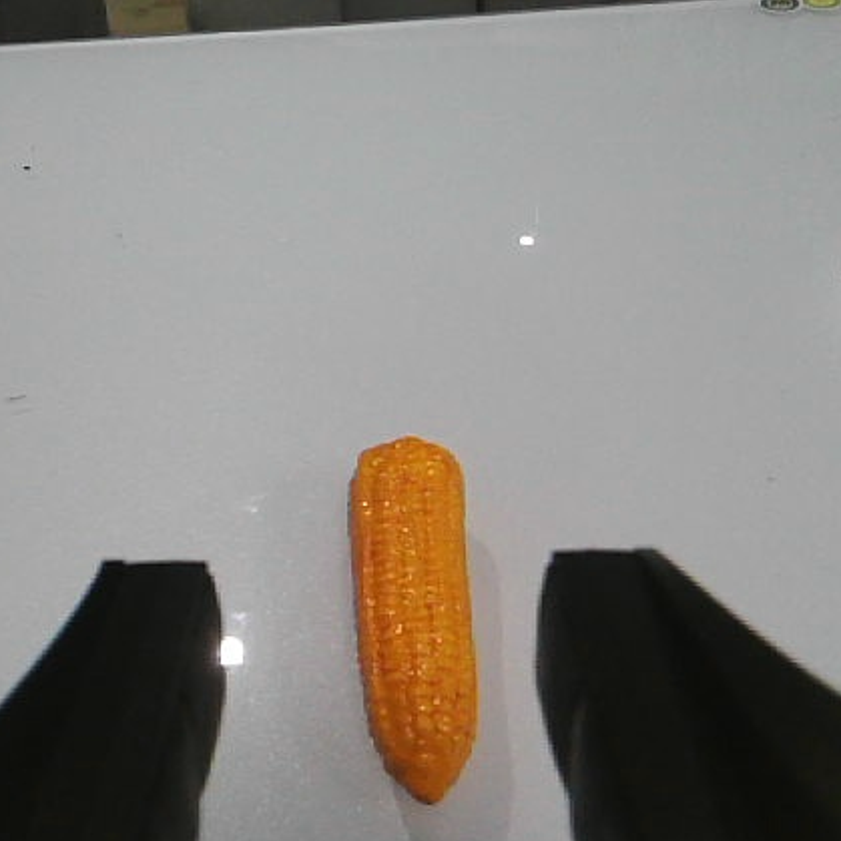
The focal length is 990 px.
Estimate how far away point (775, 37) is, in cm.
70.0
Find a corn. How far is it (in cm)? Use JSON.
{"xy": [406, 488], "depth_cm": 37.4}
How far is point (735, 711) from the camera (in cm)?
8.3
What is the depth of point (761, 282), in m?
0.510
